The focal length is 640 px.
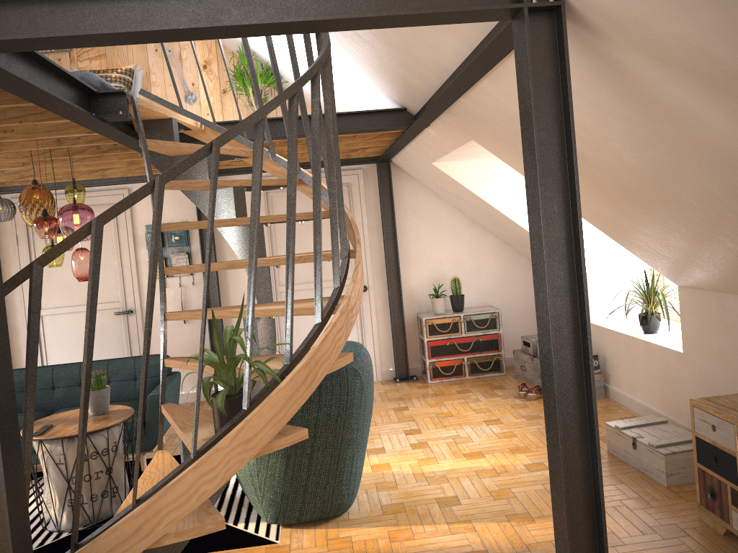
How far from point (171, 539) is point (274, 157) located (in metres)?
2.45

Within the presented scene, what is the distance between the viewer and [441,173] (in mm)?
5820

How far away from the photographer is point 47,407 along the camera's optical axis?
5.20 metres

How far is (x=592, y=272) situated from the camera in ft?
19.2

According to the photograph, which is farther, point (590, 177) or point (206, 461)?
point (590, 177)

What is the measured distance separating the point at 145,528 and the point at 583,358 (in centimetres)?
163

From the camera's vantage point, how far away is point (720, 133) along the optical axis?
2.27 meters

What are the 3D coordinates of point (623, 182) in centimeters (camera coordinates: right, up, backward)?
(130, 34, -327)

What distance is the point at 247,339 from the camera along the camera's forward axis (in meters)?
2.50

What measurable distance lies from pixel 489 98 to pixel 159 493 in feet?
7.91

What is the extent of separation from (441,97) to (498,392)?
3472mm

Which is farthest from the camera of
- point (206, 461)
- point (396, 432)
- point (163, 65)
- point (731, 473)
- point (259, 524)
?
point (163, 65)

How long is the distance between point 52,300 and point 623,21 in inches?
247

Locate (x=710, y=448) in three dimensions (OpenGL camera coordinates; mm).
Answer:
(1703, -993, -3187)

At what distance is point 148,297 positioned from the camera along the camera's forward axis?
229 centimetres

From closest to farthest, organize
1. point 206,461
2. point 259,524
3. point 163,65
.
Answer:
point 206,461, point 259,524, point 163,65

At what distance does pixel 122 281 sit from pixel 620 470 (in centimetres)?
502

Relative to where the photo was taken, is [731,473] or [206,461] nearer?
[206,461]

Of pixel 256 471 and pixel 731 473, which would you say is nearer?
pixel 731 473

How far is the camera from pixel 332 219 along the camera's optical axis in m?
3.04

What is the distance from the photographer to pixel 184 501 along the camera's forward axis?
228 centimetres

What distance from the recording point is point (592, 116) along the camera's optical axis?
278 centimetres

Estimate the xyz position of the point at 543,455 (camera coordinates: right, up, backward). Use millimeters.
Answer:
(1205, -1422, -4403)
